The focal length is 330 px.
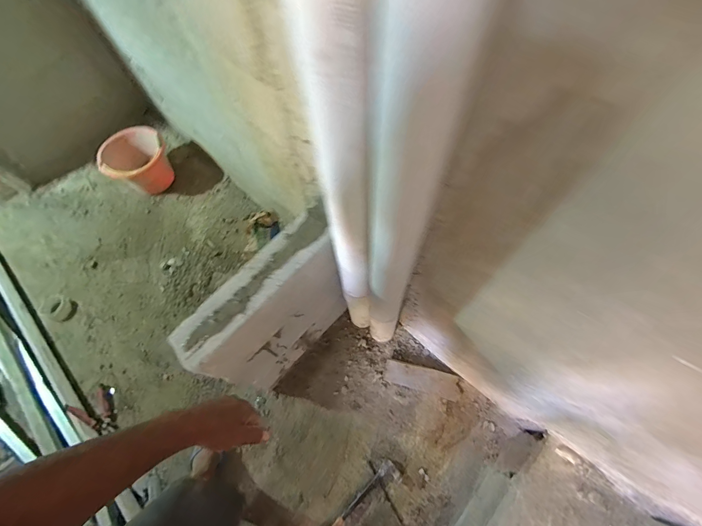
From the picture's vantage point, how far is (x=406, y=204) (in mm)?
443

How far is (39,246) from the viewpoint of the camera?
1.467m

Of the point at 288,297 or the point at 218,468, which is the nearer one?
the point at 288,297

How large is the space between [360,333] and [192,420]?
893 mm

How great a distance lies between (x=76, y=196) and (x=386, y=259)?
5.794 feet

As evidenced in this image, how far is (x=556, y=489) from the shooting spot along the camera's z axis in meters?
0.860

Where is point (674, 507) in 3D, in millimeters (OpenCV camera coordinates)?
(710, 536, 725)

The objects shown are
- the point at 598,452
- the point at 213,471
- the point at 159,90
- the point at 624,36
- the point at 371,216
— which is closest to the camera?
the point at 624,36

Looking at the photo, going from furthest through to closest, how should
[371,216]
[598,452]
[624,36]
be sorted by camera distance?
[598,452] → [371,216] → [624,36]

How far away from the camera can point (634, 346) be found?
447 millimetres

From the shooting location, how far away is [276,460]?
1.119 meters

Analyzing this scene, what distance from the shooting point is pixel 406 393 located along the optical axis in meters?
1.182

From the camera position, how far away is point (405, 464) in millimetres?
1101

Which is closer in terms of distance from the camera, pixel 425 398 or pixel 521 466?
pixel 521 466

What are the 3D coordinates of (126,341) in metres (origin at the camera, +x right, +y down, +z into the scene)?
(-0.899, 0.314, 1.321)

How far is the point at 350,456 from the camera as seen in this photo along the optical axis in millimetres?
1114

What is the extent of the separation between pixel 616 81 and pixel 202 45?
875 millimetres

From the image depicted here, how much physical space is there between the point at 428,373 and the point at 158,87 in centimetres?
161.0

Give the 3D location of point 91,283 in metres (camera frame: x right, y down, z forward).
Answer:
(-1.119, 0.089, 1.426)

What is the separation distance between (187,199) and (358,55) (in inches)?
58.79

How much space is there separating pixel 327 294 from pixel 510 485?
0.735 meters

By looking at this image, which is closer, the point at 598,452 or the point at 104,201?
the point at 598,452

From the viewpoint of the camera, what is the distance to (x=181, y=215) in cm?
153.5
